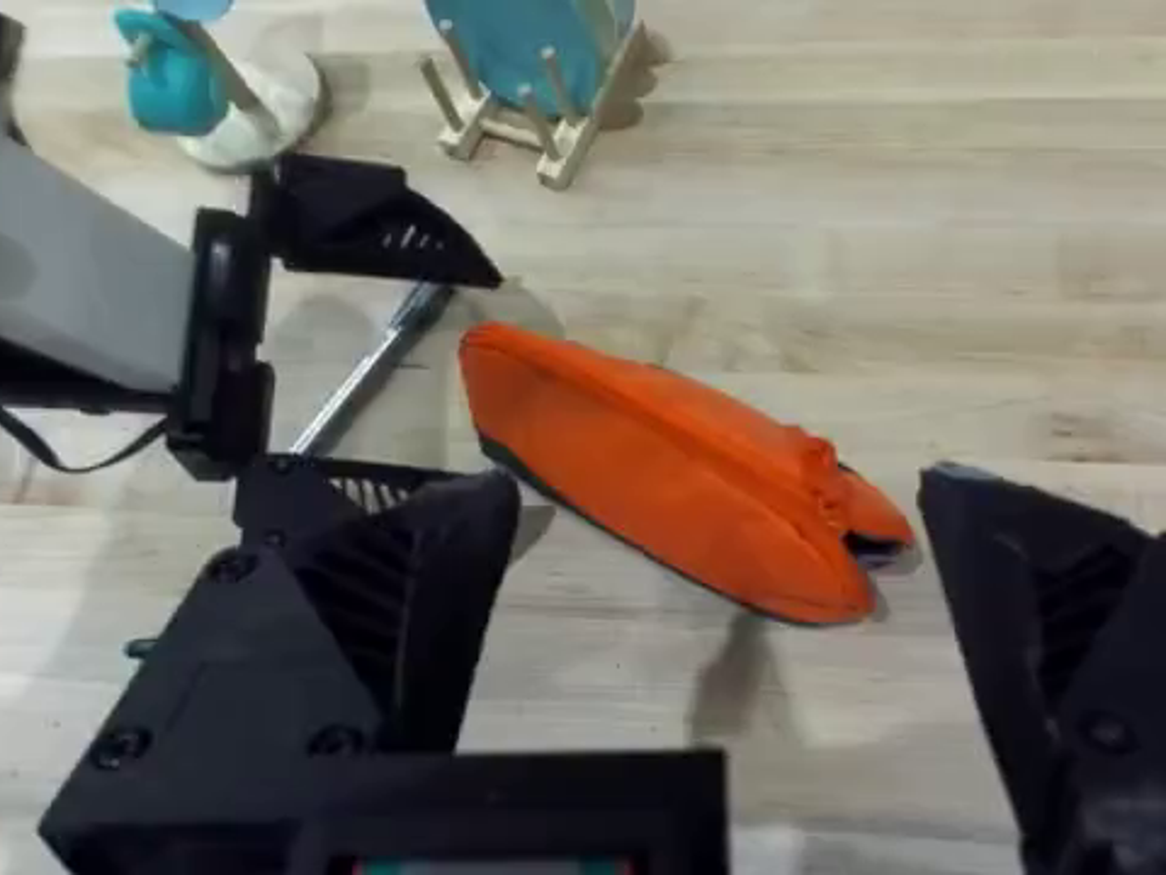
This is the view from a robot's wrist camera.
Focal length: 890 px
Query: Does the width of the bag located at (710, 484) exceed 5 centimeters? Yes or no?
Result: Yes.
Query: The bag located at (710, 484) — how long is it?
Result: It measures roughly 20.4 centimeters.
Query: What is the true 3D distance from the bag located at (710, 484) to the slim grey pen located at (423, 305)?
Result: roughly 23.1 centimeters
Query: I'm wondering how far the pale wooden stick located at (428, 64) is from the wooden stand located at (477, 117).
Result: They're about 5.5 centimeters apart.
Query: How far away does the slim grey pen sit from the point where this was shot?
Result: Roughly 51.0 centimeters.
